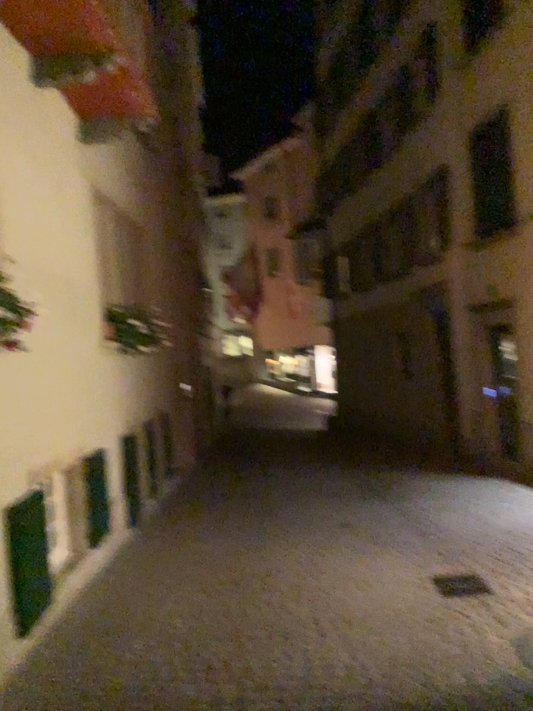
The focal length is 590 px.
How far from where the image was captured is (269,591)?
482 centimetres

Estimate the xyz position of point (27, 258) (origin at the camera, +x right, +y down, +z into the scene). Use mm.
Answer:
(-1596, -601, 3992)

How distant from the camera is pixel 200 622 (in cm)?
425

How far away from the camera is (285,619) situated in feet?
13.9

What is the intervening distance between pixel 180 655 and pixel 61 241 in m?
3.03

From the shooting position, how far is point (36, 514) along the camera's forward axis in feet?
12.3

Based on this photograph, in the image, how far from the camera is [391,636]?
12.8ft

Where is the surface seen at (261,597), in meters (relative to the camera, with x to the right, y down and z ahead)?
(-0.03, 1.98, 4.71)

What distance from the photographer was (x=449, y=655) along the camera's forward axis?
141 inches

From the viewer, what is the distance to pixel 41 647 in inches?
155

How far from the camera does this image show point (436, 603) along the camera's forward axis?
4.44 m

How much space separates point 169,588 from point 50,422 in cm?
180

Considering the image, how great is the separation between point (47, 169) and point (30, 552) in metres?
2.66

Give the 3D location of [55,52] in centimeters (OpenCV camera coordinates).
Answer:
(-150, -211, 426)

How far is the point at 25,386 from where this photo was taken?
381cm
